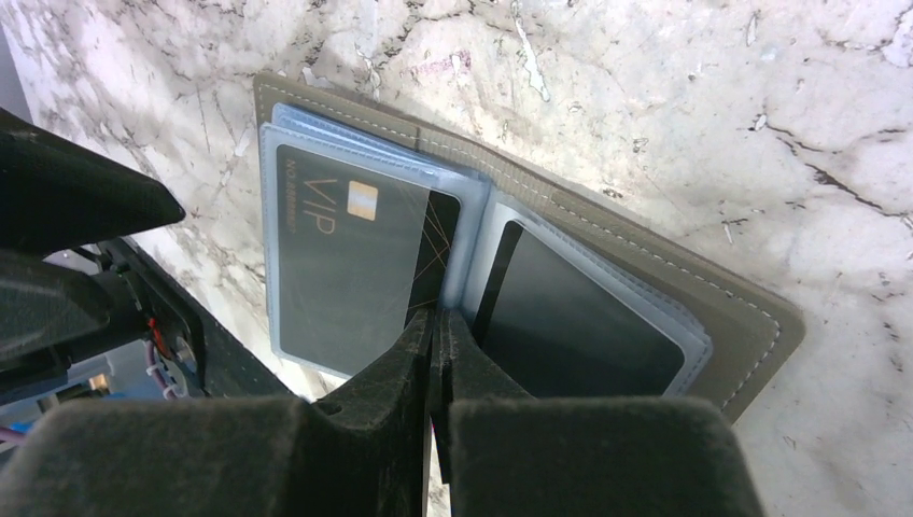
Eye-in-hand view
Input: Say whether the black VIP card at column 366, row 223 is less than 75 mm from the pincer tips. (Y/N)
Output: Y
